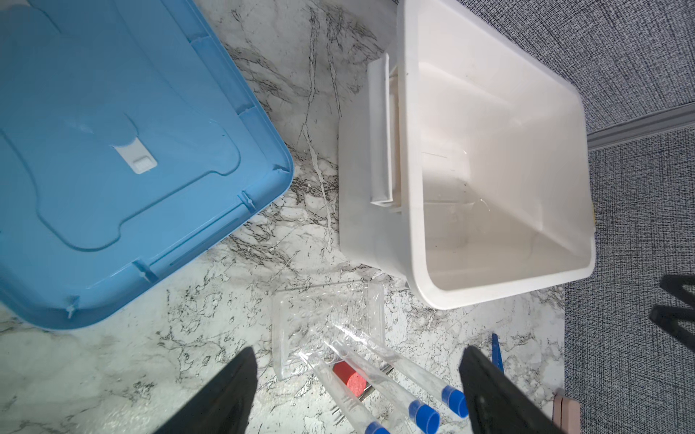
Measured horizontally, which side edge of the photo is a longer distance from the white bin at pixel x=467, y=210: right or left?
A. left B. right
A
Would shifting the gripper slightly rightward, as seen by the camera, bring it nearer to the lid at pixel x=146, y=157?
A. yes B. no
B
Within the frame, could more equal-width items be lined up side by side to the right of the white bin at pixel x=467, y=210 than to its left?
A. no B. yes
A
